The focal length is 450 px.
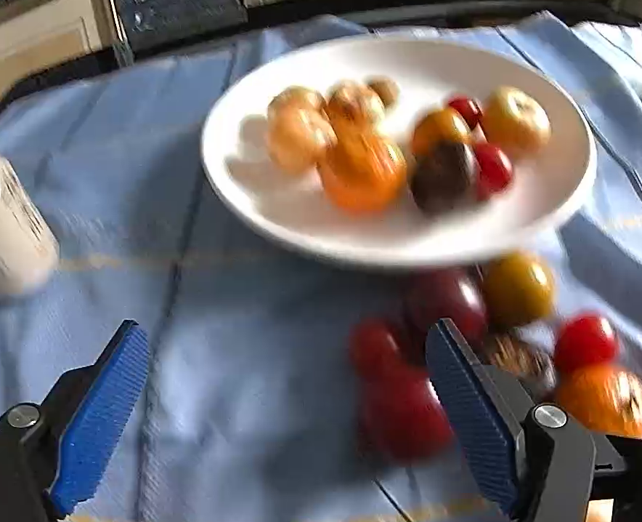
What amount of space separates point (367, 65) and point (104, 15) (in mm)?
1073

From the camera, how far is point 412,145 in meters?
0.253

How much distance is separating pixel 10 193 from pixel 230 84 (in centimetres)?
25.2

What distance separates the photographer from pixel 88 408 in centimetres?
7.8

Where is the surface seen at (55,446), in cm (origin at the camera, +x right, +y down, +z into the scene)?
(-4.7, 3.6, 6.7)

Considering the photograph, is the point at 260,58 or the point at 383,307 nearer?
the point at 383,307

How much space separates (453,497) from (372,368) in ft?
0.212

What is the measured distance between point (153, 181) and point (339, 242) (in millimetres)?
159

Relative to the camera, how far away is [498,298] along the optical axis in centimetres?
18.5

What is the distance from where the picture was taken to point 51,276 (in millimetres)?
253

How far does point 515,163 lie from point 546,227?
3.51 inches

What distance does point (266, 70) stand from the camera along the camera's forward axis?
0.329 m

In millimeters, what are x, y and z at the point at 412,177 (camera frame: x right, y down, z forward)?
(51, -45, 239)

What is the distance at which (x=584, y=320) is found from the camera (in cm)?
17.1

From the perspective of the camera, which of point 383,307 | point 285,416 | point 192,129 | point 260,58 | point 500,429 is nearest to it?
point 500,429

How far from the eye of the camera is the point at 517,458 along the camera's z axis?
70mm

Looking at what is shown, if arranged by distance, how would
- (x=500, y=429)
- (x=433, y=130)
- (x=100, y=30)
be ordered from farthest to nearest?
(x=100, y=30), (x=433, y=130), (x=500, y=429)

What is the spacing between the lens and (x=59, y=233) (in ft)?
0.903

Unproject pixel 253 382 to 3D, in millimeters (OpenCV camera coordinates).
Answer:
(-30, 56, 200)

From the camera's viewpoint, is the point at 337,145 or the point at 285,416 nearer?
the point at 285,416

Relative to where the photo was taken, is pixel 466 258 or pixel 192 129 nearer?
pixel 466 258

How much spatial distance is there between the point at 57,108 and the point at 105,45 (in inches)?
33.08

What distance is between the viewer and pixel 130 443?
0.591 ft
